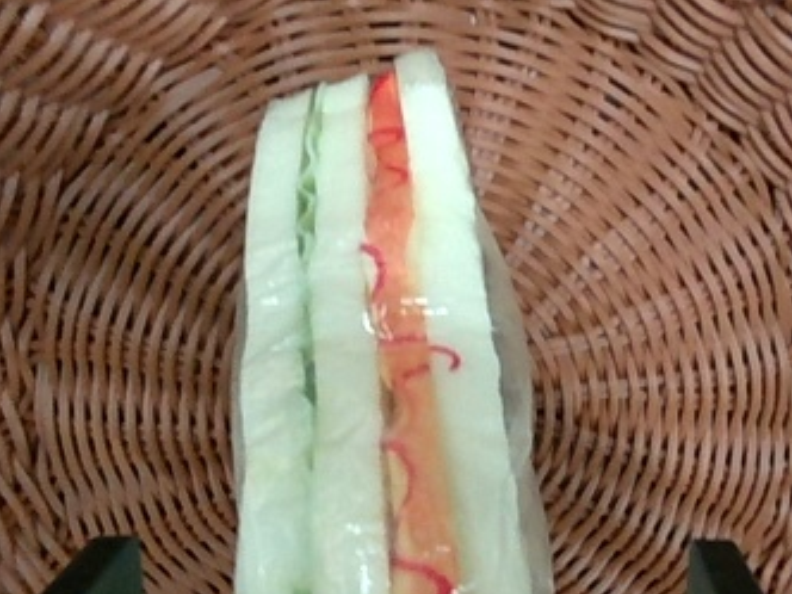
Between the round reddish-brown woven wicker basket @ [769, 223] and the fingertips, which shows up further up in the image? The round reddish-brown woven wicker basket @ [769, 223].
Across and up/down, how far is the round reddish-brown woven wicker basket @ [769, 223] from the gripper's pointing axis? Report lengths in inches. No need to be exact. Right by 3 in / up by 2 in.
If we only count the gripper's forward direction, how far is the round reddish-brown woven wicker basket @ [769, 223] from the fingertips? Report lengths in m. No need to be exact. 0.10 m.
